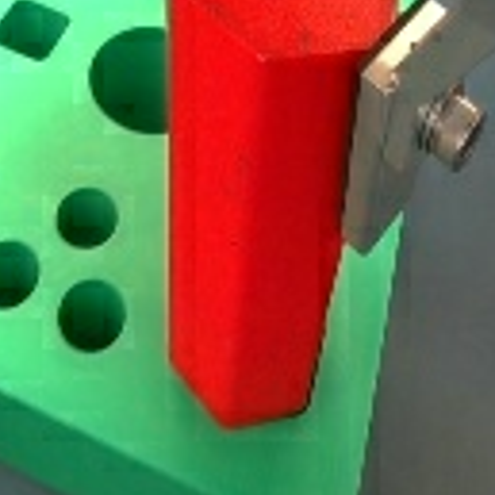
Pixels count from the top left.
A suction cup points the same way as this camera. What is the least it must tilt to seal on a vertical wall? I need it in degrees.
about 50°

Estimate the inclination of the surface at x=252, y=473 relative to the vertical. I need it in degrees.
about 89°

